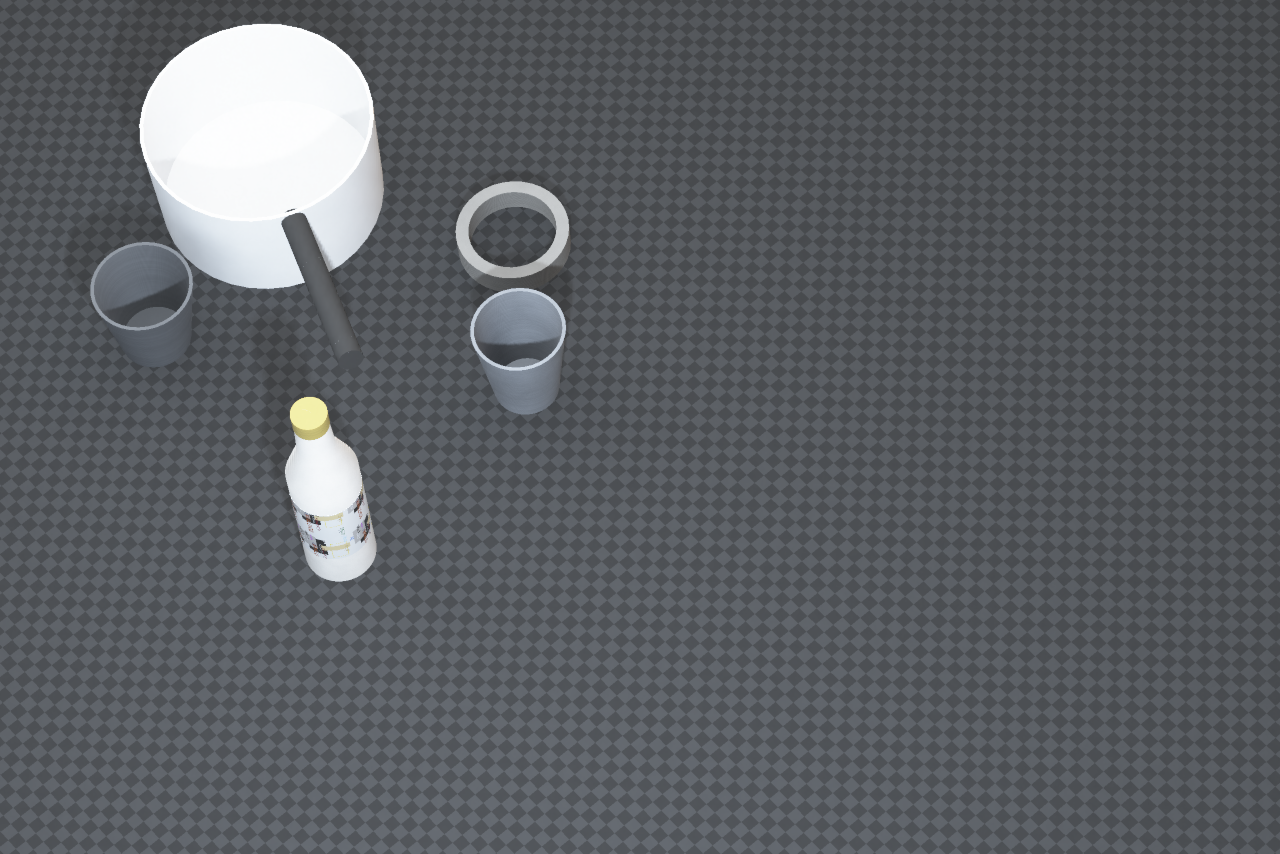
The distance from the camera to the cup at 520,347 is 3.96 meters.
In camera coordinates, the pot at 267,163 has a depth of 4.08 meters.
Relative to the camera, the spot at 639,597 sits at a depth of 3.86 meters.
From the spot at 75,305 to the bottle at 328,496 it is 0.39 meters.
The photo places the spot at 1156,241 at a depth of 4.00 meters.
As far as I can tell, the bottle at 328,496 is 3.75 meters from the camera.
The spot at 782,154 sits 4.06 meters from the camera.
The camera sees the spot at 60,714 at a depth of 3.83 meters.
